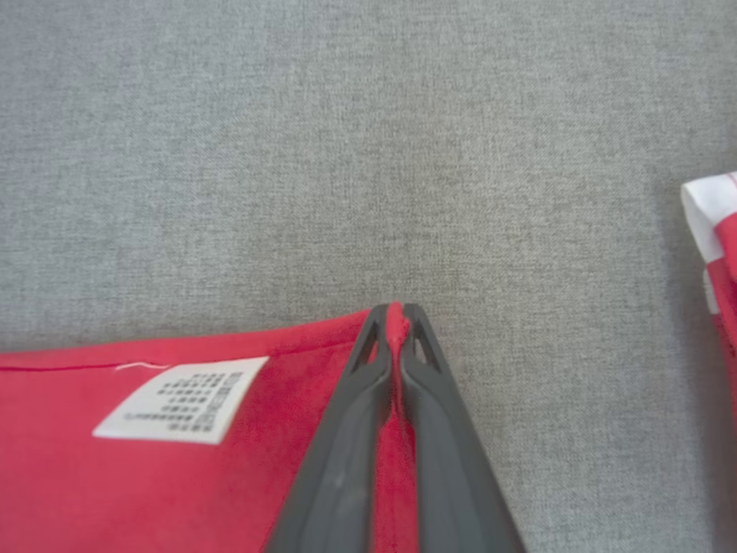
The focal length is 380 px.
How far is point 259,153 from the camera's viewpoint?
0.132 metres

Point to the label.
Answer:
(179,399)

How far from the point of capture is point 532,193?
12.1 centimetres

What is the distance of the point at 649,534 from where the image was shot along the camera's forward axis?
0.353 feet

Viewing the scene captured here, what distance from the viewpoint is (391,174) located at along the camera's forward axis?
0.126 m

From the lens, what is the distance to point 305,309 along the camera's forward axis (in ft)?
0.408

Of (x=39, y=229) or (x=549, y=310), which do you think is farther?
(x=39, y=229)

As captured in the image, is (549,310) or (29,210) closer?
(549,310)

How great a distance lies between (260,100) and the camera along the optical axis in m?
0.134

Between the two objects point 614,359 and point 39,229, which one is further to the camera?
point 39,229

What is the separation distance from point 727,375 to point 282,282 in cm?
14.9

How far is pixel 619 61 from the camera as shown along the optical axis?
12.4cm

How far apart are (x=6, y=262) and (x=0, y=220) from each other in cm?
1.5

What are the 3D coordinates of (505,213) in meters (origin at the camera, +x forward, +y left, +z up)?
(0.121, -0.045, 0.021)

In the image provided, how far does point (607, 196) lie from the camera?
0.119 m

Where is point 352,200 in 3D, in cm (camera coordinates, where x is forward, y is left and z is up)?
(12.6, 0.5, 2.5)

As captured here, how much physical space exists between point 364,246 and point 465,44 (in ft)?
0.265

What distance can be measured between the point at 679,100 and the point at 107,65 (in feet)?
0.675
